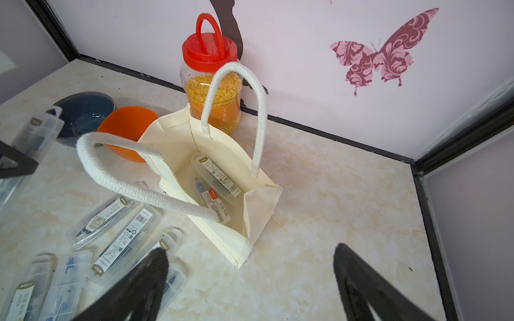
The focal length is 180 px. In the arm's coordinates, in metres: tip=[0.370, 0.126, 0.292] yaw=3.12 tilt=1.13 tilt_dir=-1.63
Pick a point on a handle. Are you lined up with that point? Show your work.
Handle: at (86, 139)
Going straight down, the gripper lands at: (237, 291)
Error right in the picture ≈ -0.149 m
Error up in the picture ≈ 0.090 m
Picture right, in the arm's axes = (cos(yaw), sin(yaw)) = (cos(3.12), sin(3.12)) = (-1.000, 0.022)
Picture up, in the arm's axes = (-sin(yaw), cos(yaw)) = (-0.022, -1.000)
Move = error right × picture right + error up × picture up = -0.149 × (-1.000, 0.022) + 0.090 × (-0.022, -1.000) = (0.147, -0.093) m
Target = tip + move = (0.370, 0.126) + (0.147, -0.093) = (0.517, 0.033) m
Length of the move = √(0.147² + (-0.093)²) = 0.174 m
Lined up (within 0.02 m)? 0.174 ≥ 0.02, so no
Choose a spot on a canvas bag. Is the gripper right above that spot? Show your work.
Canvas bag: at (179, 135)
Going straight down, the gripper lands at: (237, 291)
Error right in the picture ≈ -0.129 m
Error up in the picture ≈ 0.225 m
Picture right, in the arm's axes = (cos(yaw), sin(yaw)) = (cos(3.12), sin(3.12)) = (-1.000, 0.022)
Picture up, in the arm's axes = (-sin(yaw), cos(yaw)) = (-0.022, -1.000)
Move = error right × picture right + error up × picture up = -0.129 × (-1.000, 0.022) + 0.225 × (-0.022, -1.000) = (0.124, -0.228) m
Target = tip + move = (0.370, 0.126) + (0.124, -0.228) = (0.494, -0.102) m
Length of the move = √(0.124² + (-0.228)²) = 0.260 m
Lined up (within 0.02 m)? 0.260 ≥ 0.02, so no
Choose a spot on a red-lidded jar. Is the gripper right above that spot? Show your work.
Red-lidded jar: at (209, 49)
Going straight down, the gripper lands at: (237, 291)
Error right in the picture ≈ -0.078 m
Error up in the picture ≈ 0.340 m
Picture right, in the arm's axes = (cos(yaw), sin(yaw)) = (cos(3.12), sin(3.12)) = (-1.000, 0.022)
Picture up, in the arm's axes = (-sin(yaw), cos(yaw)) = (-0.022, -1.000)
Move = error right × picture right + error up × picture up = -0.078 × (-1.000, 0.022) + 0.340 × (-0.022, -1.000) = (0.071, -0.342) m
Target = tip + move = (0.370, 0.126) + (0.071, -0.342) = (0.441, -0.216) m
Length of the move = √(0.071² + (-0.342)²) = 0.349 m
Lined up (within 0.02 m)? 0.349 ≥ 0.02, so no
